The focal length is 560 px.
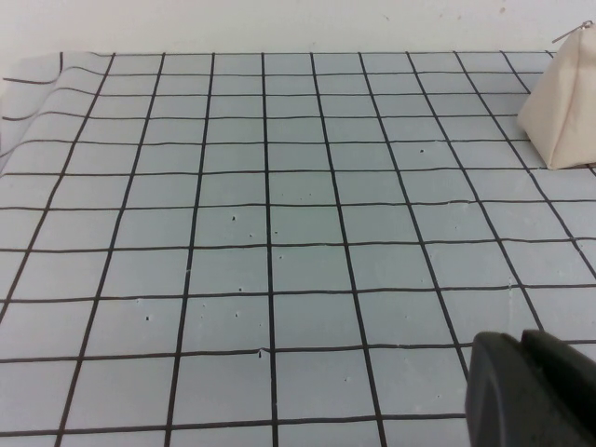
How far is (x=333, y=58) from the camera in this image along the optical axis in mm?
575

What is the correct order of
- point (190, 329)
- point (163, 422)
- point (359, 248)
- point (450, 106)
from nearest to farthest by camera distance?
point (163, 422), point (190, 329), point (359, 248), point (450, 106)

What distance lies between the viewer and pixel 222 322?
0.313 metres

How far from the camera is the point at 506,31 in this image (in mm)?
580

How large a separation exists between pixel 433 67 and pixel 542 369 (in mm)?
512

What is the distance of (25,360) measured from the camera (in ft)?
0.959

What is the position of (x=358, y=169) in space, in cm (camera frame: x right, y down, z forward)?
(4.9, -4.7, 42.8)

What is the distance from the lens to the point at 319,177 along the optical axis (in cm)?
41.9

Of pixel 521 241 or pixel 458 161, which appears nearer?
pixel 521 241

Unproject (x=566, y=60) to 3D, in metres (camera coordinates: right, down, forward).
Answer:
(0.189, -0.118, 0.394)

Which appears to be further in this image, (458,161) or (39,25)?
(39,25)

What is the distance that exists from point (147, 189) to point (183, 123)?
9.3 centimetres

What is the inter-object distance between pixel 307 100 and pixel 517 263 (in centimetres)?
24.3

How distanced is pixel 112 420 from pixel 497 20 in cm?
51.8

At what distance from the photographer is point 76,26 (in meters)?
0.549

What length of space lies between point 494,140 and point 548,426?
0.417m

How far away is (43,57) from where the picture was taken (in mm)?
562

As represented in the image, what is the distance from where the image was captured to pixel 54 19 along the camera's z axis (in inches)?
21.36

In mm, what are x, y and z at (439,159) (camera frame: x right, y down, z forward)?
(113, -55, 439)

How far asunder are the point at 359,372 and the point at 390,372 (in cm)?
1.6

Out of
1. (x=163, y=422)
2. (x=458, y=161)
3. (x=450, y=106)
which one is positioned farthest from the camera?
(x=450, y=106)

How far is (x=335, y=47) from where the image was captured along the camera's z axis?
58.1cm
